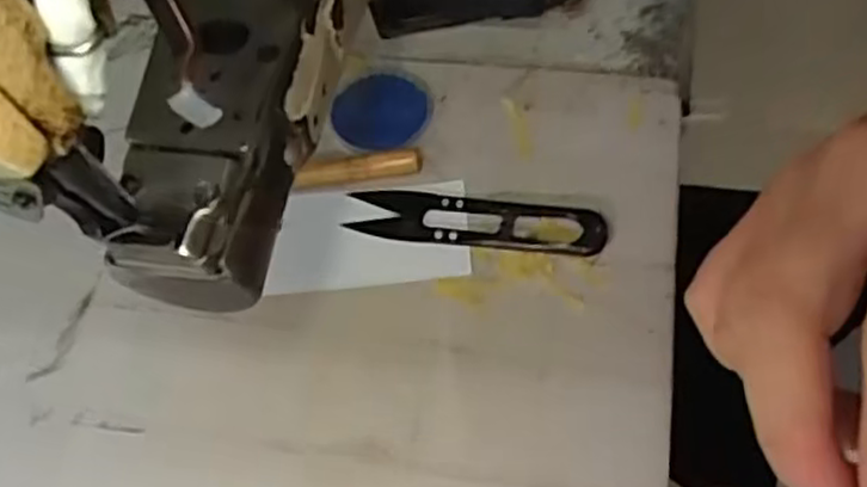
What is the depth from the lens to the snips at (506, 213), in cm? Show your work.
Edges: (343, 223), (605, 246)
Actual size across the line of sight ≈ 12.1 cm
Size in pixels = √((605 − 343)² + (246 − 223)²) = 263 px
Focal length ≈ 840 px
Distance = focal length × actual size / size in pixels = 840 × 12.1 / 263 = 38.6 cm
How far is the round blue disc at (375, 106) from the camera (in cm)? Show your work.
Edges: (330, 110), (432, 110)
Actual size across the line of sight ≈ 5.0 cm
Size in pixels = 432 − 330 = 102 px
Distance = focal length × actual size / size in pixels = 840 × 5.0 / 102 = 41.2 cm
